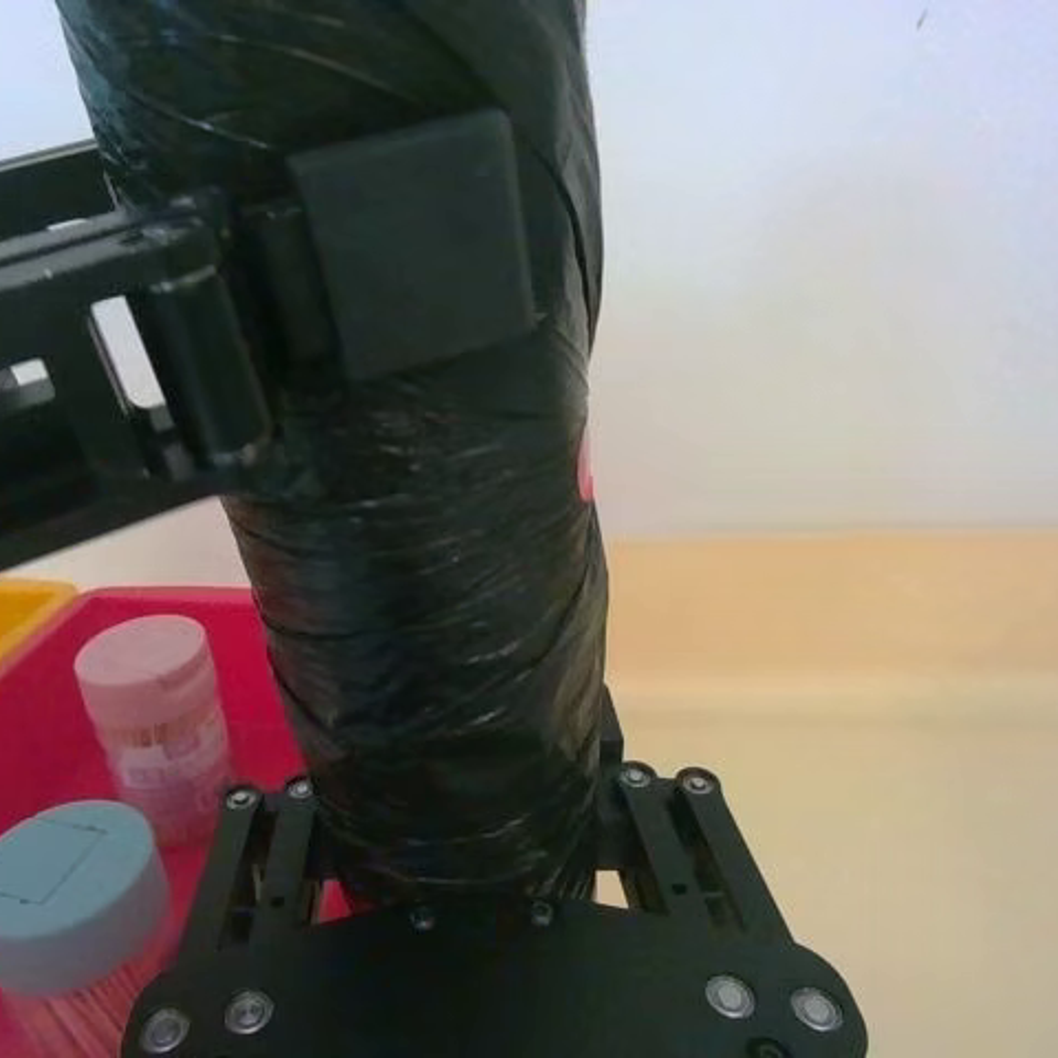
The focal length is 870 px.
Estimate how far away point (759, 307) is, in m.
0.37
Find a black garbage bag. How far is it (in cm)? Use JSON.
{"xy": [428, 567], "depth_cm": 9.4}
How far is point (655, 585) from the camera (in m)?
0.40
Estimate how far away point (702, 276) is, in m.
0.37
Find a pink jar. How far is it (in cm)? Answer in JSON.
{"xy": [148, 684], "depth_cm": 31.7}
